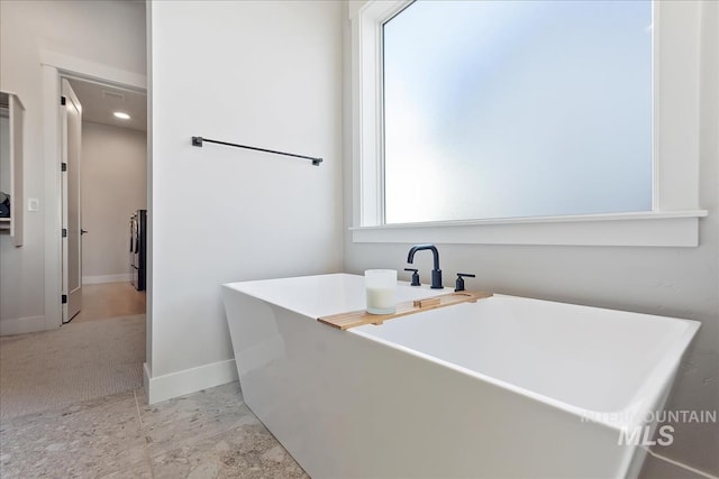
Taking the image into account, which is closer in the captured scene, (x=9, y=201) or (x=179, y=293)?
(x=179, y=293)

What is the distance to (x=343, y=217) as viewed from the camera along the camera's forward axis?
2359 millimetres

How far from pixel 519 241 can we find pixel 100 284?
20.6 feet

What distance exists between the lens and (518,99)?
157 centimetres

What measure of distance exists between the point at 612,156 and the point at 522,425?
3.97ft

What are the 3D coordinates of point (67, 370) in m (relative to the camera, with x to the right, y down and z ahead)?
(-1.73, 0.78, 1.95)

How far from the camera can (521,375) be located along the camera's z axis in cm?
112

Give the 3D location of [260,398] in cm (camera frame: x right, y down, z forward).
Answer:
(-43, 69, 142)

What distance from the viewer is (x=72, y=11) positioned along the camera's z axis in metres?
2.76

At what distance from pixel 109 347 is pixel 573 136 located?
10.2 ft

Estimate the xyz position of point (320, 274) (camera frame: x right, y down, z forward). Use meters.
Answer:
(-0.27, 0.24, 2.26)

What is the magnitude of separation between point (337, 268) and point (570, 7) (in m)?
1.86

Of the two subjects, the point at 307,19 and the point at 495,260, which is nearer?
the point at 495,260

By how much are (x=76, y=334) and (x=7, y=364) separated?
0.60 m

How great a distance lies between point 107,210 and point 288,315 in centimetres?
591

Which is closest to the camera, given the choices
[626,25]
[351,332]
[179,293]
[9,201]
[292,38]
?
[351,332]

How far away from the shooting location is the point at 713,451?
0.94 metres

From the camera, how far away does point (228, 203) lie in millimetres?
1841

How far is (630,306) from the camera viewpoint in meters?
1.08

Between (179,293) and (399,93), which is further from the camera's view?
(399,93)

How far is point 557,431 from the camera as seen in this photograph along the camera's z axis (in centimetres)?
47

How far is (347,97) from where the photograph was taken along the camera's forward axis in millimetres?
2299

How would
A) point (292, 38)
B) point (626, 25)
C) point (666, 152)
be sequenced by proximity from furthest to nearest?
point (292, 38)
point (626, 25)
point (666, 152)
